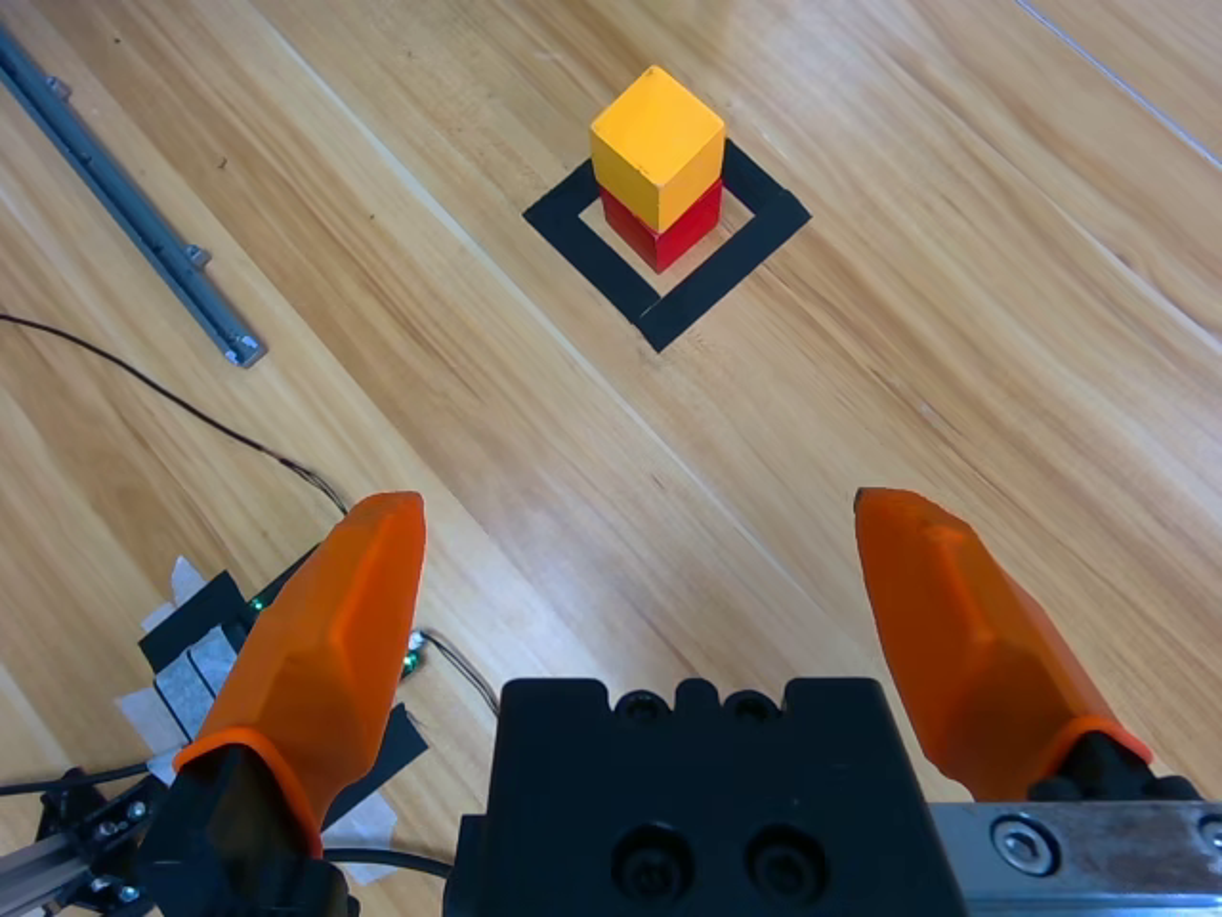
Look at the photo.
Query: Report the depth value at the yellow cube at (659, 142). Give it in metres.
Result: It's about 0.295 m away.
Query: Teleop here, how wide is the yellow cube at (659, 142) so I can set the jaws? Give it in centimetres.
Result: 5.2 cm, roughly.
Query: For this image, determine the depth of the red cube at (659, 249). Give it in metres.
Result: I'd estimate 0.345 m.
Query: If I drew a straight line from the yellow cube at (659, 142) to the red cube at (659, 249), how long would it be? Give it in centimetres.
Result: Roughly 5.7 cm in a straight line.
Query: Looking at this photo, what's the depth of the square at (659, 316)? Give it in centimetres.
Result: I'd estimate 36.6 cm.
